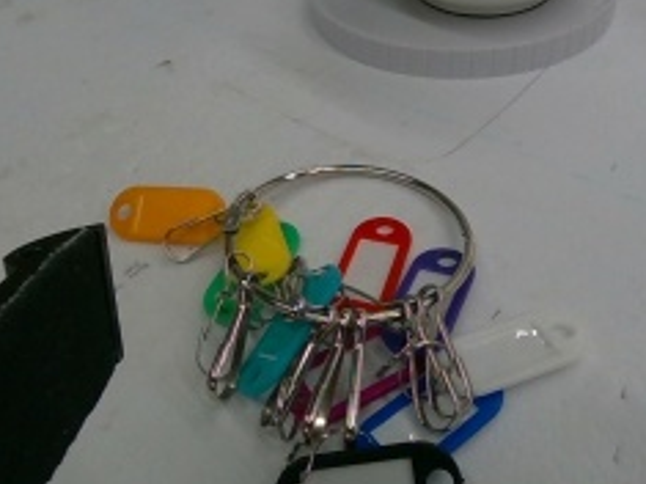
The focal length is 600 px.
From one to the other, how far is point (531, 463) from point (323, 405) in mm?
58

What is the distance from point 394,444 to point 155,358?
3.26 inches

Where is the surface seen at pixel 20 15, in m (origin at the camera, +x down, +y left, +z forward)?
(-0.145, 0.193, 0.379)

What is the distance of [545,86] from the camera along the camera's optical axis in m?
0.27

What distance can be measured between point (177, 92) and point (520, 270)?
0.19 metres

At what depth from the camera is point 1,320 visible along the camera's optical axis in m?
0.06

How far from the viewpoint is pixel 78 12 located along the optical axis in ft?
1.22

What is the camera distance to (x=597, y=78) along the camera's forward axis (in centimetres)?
27.1

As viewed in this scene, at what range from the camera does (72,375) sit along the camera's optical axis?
0.251 feet

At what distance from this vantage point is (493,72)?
0.913ft

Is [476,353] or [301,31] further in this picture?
[301,31]

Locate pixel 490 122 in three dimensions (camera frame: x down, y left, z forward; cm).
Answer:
(-5.2, -7.3, 25.7)

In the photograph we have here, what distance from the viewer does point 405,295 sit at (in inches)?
7.76

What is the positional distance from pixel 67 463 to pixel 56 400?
0.378ft

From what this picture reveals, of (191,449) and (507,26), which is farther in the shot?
(507,26)

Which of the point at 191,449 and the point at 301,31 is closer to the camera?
the point at 191,449

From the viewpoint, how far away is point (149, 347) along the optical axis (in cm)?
19.6
